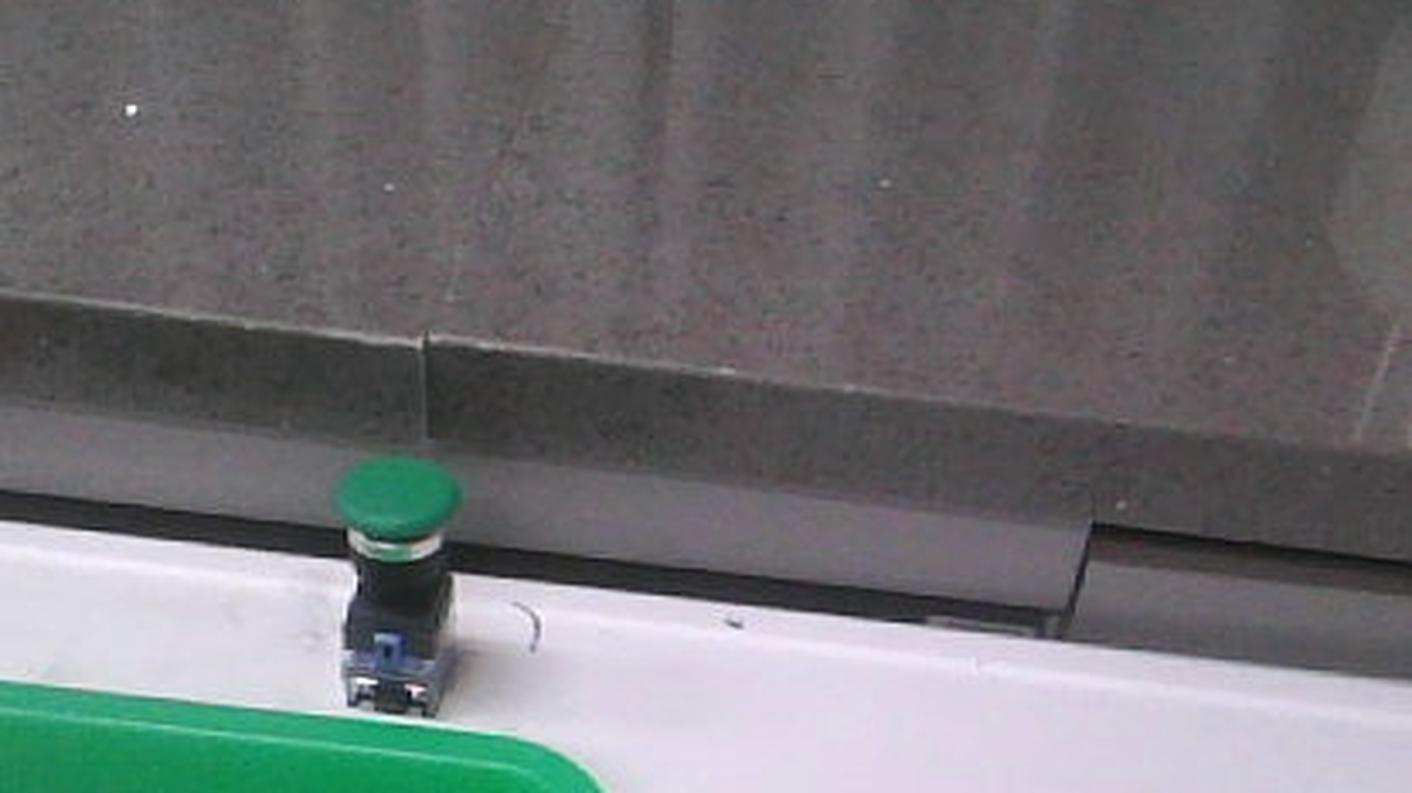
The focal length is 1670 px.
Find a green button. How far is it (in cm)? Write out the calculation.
Position in the image: (399, 502)
Edges: (338, 498), (461, 498)
Size in the image = 461 - 338 = 123 px
Real size ~ 3.6 cm
Depth = focal length * real size / size in the image = 1670 * 3.6 / 123 = 48.9 cm
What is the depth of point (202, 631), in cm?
56.1
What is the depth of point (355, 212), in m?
0.603
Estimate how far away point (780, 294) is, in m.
0.580
